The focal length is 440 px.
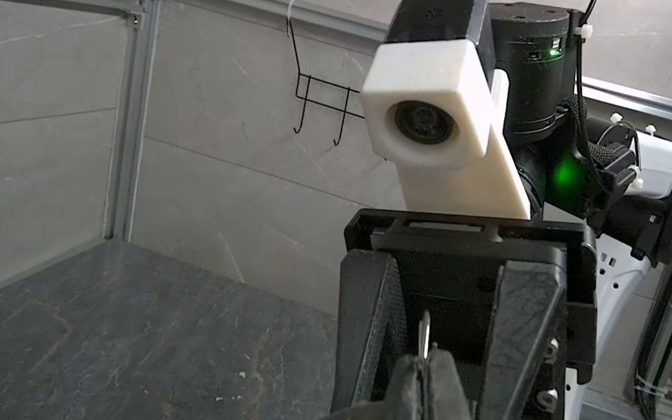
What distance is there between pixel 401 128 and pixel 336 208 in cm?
70.5

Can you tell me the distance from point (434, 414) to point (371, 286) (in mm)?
80

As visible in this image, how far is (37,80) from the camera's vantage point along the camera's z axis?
736 mm

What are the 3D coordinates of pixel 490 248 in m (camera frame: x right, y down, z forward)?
(0.057, 0.013, 0.156)

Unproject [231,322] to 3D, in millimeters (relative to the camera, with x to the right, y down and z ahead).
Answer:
(-155, 159, 775)

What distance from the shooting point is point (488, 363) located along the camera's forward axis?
13.2 cm

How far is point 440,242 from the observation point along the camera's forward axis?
0.549ft

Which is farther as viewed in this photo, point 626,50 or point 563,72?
point 626,50

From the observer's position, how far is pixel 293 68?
0.789 meters

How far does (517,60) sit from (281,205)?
720 millimetres

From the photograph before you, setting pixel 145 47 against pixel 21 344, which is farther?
pixel 145 47

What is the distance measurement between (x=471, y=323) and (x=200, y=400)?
540mm

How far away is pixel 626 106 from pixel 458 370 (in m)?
0.608

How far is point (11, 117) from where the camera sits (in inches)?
28.57

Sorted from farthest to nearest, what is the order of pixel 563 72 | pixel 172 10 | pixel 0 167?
1. pixel 172 10
2. pixel 0 167
3. pixel 563 72

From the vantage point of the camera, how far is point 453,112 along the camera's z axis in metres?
0.118

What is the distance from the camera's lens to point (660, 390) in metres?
0.692

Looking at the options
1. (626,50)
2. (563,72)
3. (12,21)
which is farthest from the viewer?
(12,21)

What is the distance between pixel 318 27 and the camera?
0.750 meters

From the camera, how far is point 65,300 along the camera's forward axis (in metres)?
0.769

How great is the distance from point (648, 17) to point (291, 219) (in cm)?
70.3

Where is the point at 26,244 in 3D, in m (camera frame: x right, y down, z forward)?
(-0.478, 0.040, 0.828)

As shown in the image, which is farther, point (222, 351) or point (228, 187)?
point (228, 187)
